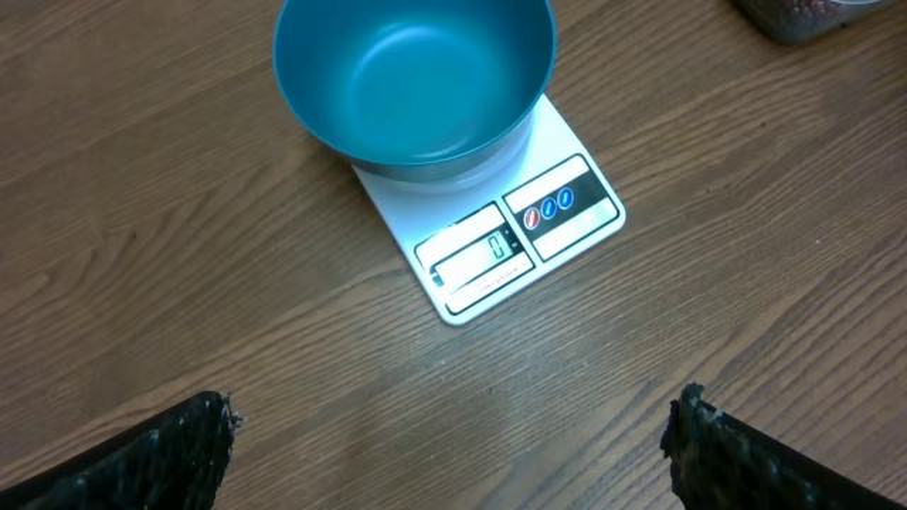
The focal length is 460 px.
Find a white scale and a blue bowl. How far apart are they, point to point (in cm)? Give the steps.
White scale: pixel (492, 225), depth: about 32.4 cm
Blue bowl: pixel (414, 77), depth: about 33.3 cm
Gap in the image plane: about 12.2 cm
Depth gap = 33.3 - 32.4 = 0.9 cm
Total distance = sqrt(gap in the image plane^2 + depth gap^2) = sqrt(12.2^2 + 0.9^2) = 12.2 cm
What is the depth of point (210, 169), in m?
0.36
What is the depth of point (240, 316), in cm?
33.2
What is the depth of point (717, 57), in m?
0.38
